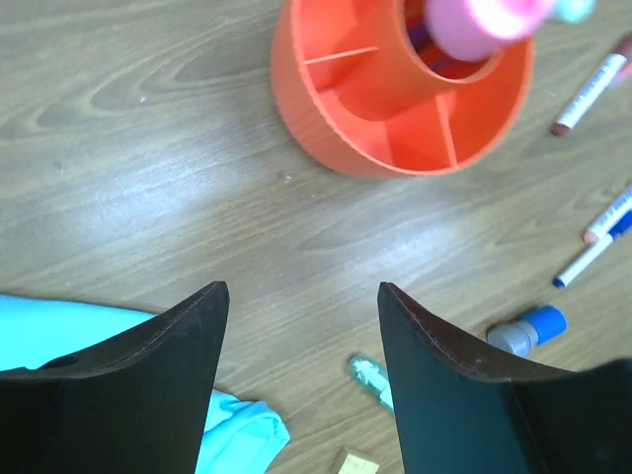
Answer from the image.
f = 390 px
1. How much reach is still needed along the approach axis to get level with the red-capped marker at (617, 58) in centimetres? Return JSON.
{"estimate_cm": 26.9}
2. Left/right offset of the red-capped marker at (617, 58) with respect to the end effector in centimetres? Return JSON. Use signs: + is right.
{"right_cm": 27.8}
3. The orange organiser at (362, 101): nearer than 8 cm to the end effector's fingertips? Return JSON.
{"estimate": false}
